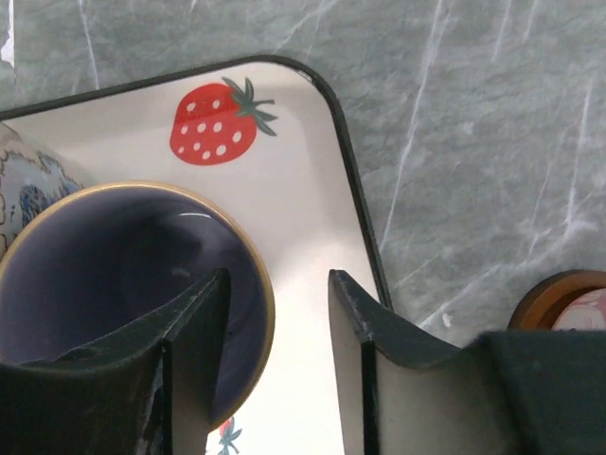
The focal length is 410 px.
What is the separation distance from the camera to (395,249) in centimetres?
25.7

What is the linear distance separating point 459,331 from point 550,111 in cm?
15.5

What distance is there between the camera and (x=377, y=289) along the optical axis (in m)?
0.243

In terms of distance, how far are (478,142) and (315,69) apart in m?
0.113

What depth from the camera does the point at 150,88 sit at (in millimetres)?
235

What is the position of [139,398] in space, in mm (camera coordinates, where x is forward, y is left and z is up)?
(68, 28, -29)

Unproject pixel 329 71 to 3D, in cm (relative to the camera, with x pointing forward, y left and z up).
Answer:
(25.2, -1.6, 9.6)

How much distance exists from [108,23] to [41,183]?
5.52 inches

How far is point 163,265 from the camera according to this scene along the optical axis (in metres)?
0.232

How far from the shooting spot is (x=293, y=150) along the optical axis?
0.245m

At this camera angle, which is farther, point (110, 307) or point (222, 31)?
point (222, 31)

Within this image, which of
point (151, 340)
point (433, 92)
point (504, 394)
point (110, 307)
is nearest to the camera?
point (504, 394)

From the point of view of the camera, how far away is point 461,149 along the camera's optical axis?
262 mm

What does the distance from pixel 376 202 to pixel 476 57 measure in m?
0.114

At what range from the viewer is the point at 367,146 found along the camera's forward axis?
10.04 inches

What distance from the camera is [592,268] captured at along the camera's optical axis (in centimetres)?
27.2

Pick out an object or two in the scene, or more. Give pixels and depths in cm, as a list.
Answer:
- strawberry tray (303, 124): 24.4 cm

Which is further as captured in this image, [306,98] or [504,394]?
[306,98]
